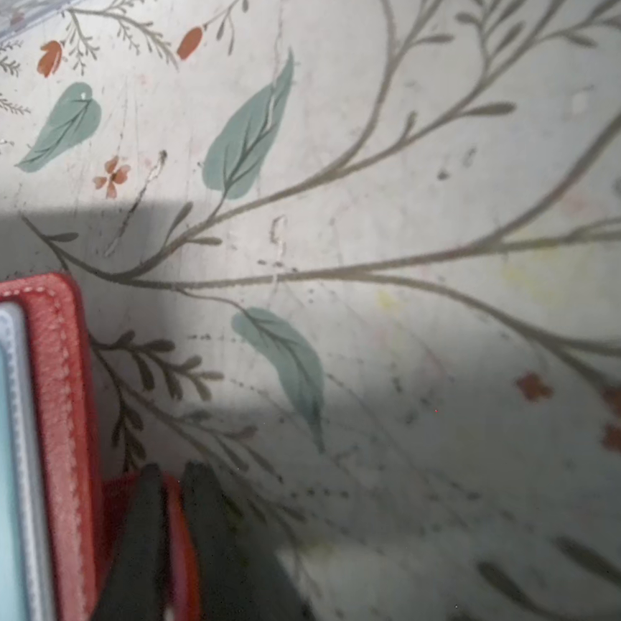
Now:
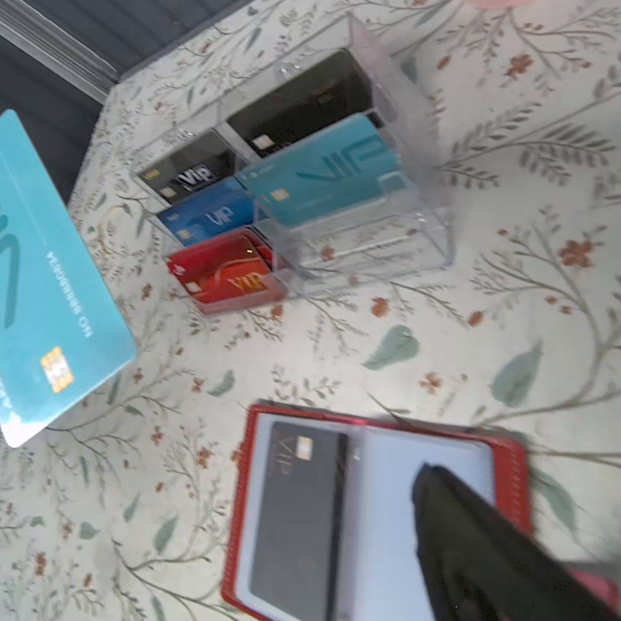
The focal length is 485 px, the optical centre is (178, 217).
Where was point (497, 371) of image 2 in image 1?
[216, 133]
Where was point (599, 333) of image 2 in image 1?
[397, 19]
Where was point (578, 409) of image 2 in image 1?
[346, 180]
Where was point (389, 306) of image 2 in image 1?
[64, 52]
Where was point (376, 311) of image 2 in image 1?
[45, 66]
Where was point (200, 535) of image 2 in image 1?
out of view
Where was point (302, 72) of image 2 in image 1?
out of view
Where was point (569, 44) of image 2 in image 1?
out of view
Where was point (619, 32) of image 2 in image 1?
out of view
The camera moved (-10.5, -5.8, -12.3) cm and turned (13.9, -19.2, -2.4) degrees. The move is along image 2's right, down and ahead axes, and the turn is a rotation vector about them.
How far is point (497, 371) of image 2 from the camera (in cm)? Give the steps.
Match in image 1: (216, 133)
Lens distortion: small, but non-square pixels can throw off triangulation
Depth: about 22.8 cm
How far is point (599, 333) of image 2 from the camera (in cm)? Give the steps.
Match in image 1: (397, 19)
Lens distortion: small, but non-square pixels can throw off triangulation
Depth: about 20.4 cm
